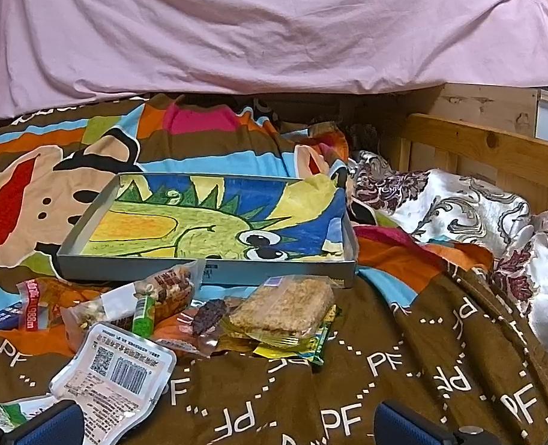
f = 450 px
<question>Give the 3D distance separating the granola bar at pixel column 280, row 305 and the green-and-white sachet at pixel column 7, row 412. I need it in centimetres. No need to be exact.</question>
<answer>~25 cm</answer>
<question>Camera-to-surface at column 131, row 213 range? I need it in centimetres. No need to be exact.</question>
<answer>~65 cm</answer>
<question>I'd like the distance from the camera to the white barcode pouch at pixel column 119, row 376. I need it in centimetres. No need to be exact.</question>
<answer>~30 cm</answer>
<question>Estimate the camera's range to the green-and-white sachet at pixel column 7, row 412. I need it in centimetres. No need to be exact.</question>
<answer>~26 cm</answer>
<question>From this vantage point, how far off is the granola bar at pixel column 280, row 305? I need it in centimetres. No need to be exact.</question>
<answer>~39 cm</answer>
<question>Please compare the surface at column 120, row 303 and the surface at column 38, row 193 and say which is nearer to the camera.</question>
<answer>The surface at column 120, row 303</answer>
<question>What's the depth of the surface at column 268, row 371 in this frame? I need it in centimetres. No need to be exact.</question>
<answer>~32 cm</answer>
